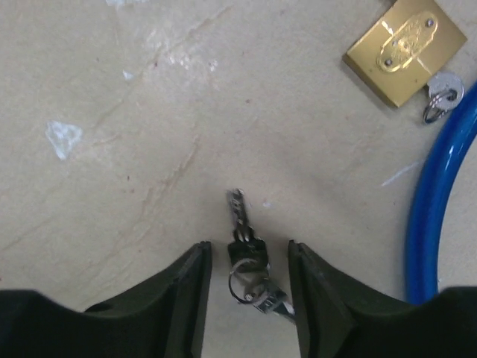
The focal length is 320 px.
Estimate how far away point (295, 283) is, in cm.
11.9
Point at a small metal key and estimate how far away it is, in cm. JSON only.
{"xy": [445, 85], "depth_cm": 13.2}
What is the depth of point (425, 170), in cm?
14.1
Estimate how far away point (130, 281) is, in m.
0.161
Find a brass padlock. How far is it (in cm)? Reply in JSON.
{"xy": [414, 39], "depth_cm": 12.2}
